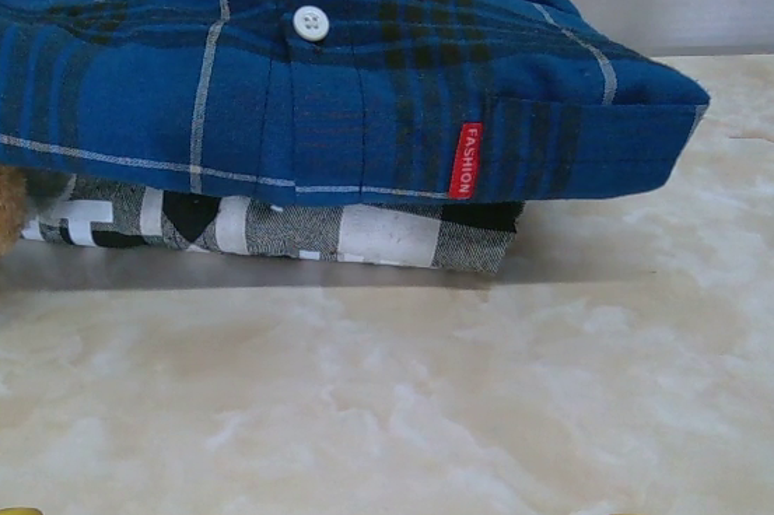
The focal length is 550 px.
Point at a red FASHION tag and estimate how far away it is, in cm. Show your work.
Position in the image: (468, 160)
Endpoints: (459, 199), (474, 122)
Size in the image = √((474 − 459)² + (199 − 122)²) = 78 px
Actual size ≈ 2.5 cm
Distance from the camera = focal length × actual size / size in the image = 550 × 2.5 / 78 = 17.6 cm
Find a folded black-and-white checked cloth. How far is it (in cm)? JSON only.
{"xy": [298, 234], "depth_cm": 22.5}
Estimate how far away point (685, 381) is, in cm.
19.6
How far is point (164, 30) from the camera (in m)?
0.19
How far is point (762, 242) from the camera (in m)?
0.25
